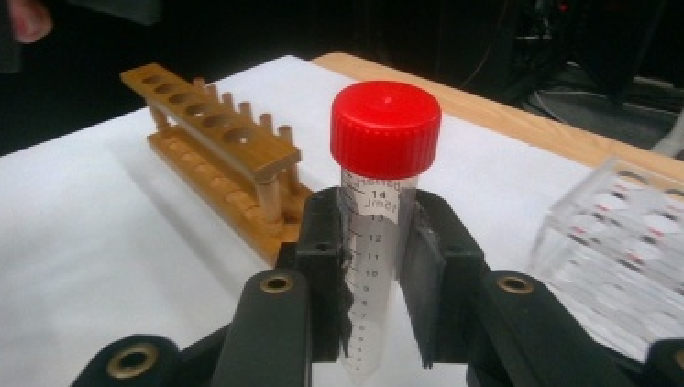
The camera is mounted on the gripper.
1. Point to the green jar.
No green jar in view, so I can't say.
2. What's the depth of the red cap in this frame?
Approximately 5.6 cm.
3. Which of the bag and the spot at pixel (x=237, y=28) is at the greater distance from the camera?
I'd need a view that shows the bag, and this one doesn't.
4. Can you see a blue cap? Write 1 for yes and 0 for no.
0
